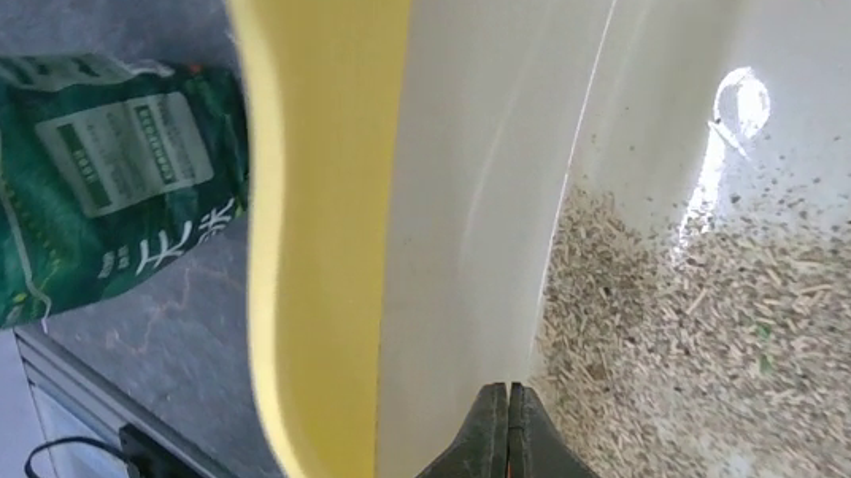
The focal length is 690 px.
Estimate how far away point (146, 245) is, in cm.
34.4
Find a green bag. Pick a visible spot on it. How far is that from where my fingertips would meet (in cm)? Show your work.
Where the fingertips would meet: at (508, 401), depth ≈ 14.9 cm
Green bag: at (51, 169), depth ≈ 30.1 cm
Ahead = object depth − fingertip depth = 30.1 − 14.9 = 15.2 cm
Right of the fingertips ≈ -20.5 cm
Down from the fingertips ≈ -8.5 cm
Total distance = √(ahead² + right² + down²) = √(15.2² + (-20.5)² + (-8.5)²) = 26.9 cm
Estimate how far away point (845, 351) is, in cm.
22.6
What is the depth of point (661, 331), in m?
0.264
